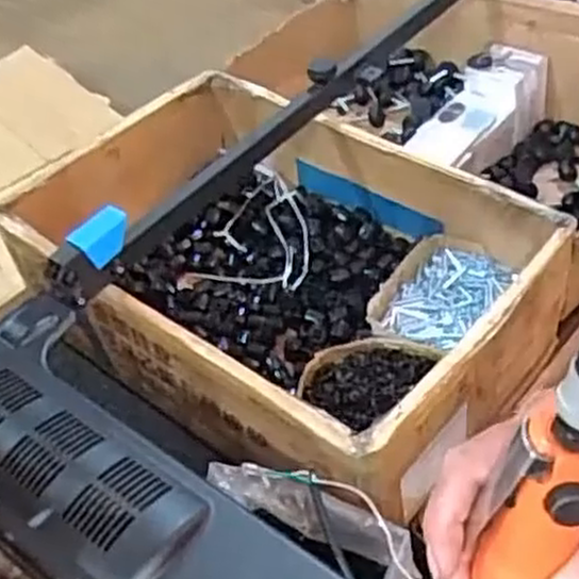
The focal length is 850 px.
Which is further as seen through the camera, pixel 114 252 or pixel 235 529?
pixel 114 252

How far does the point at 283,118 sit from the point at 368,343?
25.9 cm

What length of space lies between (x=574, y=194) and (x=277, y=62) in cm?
48.0

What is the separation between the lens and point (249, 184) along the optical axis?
1.106 m

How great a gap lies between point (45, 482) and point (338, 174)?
0.555 meters

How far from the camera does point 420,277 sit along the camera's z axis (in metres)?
0.940

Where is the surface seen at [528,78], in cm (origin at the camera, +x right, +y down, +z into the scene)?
(31.3, -27.7, 110.0)

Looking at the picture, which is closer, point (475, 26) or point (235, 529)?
point (235, 529)

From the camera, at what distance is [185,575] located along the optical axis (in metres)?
0.551

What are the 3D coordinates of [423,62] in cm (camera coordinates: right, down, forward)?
(20.0, -34.0, 126.2)

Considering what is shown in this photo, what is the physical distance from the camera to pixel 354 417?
2.683 feet

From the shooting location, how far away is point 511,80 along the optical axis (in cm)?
110.8

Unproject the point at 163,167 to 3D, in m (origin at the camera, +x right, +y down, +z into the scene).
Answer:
(-0.159, -0.154, 1.085)

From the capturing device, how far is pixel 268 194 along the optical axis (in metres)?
1.094

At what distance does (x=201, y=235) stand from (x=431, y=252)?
30.5cm

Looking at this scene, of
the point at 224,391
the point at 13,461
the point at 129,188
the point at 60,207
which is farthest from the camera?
the point at 129,188

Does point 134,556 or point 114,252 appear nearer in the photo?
point 134,556

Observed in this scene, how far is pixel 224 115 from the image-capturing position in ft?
3.626

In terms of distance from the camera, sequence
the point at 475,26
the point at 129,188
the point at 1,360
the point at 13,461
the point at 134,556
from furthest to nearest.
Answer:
the point at 475,26 → the point at 129,188 → the point at 1,360 → the point at 13,461 → the point at 134,556

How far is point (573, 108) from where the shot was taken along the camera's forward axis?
3.675 ft

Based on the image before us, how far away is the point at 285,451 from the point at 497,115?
1.926 feet

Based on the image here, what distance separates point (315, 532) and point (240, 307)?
36.0 centimetres

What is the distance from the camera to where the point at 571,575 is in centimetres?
34.8
